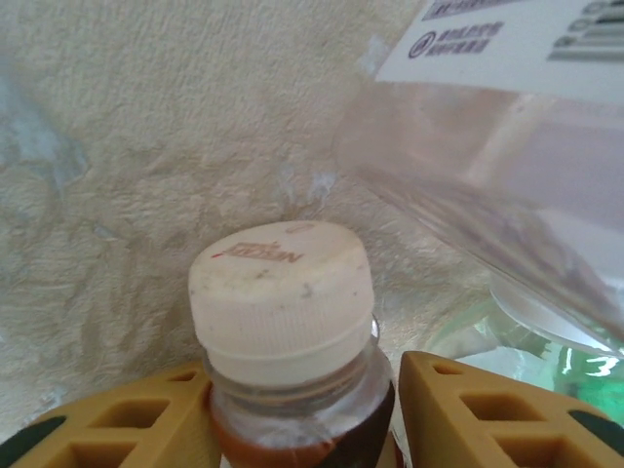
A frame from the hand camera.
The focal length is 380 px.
### What distance separates the brown bottle seen at (317, 444) from the camera?
7 cm

### Could you estimate how far pixel (136, 329) is from the camera?
8 cm

### So how far away from us is pixel (146, 309) in this picture?
8 cm

### What's the z-distance of pixel (285, 27) from the camera?
7 cm

### Checking: how far is pixel (369, 193) from my camera right now?
9 cm

